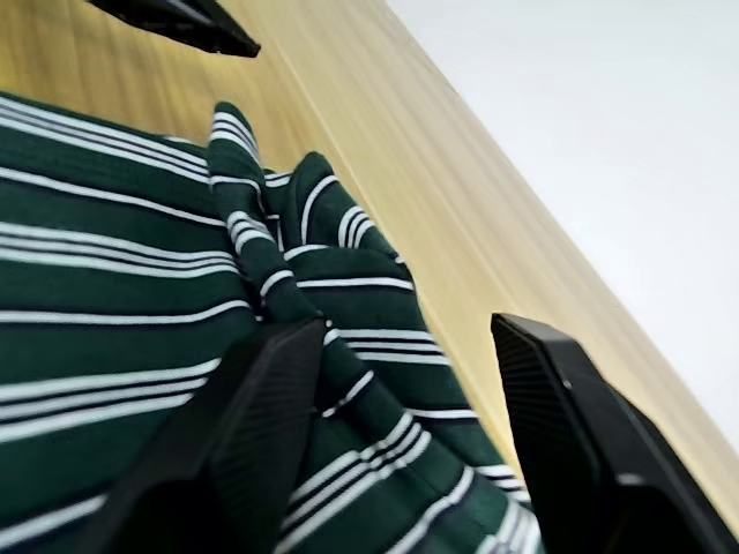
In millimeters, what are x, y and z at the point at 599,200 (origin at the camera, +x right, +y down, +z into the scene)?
(326, -139, 503)

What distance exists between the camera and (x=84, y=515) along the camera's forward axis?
0.279 ft

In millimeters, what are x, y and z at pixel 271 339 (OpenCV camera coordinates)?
(-21, 9, 73)

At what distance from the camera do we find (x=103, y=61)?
177 millimetres

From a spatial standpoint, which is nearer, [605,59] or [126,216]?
[126,216]

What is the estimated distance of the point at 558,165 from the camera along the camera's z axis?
531 mm

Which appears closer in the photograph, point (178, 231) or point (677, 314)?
point (178, 231)

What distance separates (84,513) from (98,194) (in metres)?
0.095

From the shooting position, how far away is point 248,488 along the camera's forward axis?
0.061 m

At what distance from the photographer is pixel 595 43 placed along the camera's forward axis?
48.2cm

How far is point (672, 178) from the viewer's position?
450mm

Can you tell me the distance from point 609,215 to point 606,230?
0.82 inches

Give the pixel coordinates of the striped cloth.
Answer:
(137, 300)

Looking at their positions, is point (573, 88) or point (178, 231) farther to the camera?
point (573, 88)

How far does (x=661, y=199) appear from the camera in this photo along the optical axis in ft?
1.512

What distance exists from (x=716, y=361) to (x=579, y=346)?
558 millimetres

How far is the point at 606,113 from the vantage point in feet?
1.591

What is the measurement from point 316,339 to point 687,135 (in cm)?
57.6
